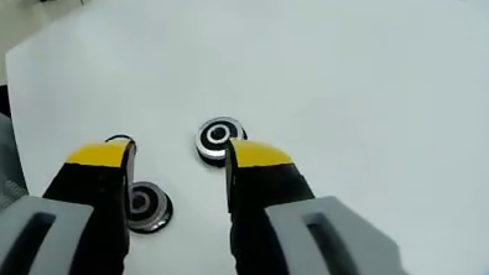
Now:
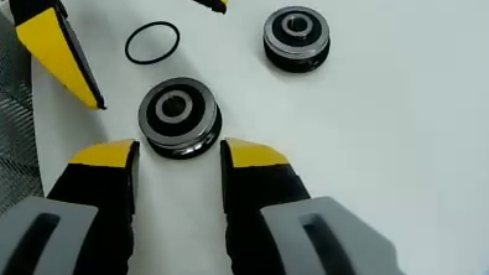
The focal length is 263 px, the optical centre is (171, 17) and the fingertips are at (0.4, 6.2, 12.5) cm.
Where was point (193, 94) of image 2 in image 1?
[150, 193]
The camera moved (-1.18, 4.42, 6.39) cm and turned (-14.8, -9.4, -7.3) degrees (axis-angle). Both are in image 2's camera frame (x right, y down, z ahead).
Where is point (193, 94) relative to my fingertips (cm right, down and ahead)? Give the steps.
In image 1: (150, 193)
Lens distortion: too large to triangulate
Estimated depth ≈ 13.1 cm
Right of the camera ≈ 1.1 cm
Down from the camera ≈ 4.0 cm
From the fingertips = (right, down, depth) − fingertips = (1.1, 4.0, 13.1) − (0.4, 6.2, 12.5) = (0.7, -2.2, 0.6) cm
Between the fingers? no
